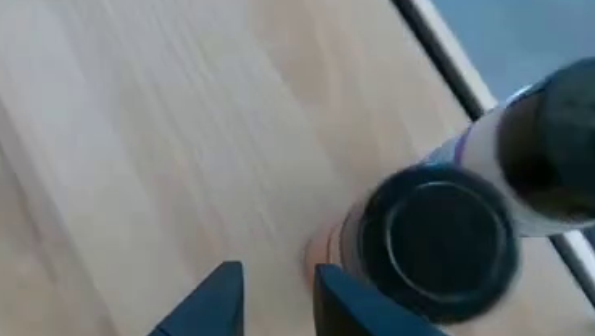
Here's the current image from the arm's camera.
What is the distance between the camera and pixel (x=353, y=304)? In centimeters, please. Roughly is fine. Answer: The range from the camera to pixel (x=353, y=304) is 8 cm.
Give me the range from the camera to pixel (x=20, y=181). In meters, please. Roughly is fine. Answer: Pixel (x=20, y=181) lies at roughly 0.28 m from the camera.
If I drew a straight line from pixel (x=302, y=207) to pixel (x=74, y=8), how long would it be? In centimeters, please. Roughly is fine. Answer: In the real scene, pixel (x=302, y=207) and pixel (x=74, y=8) are separated by 16 cm, point to point.
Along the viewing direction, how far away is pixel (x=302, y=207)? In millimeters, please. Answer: Along the camera's viewing axis, pixel (x=302, y=207) is 255 mm out.
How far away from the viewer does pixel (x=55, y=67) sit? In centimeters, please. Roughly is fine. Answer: Pixel (x=55, y=67) has a depth from the camera of 26 cm.
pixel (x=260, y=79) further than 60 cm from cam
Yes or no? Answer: no
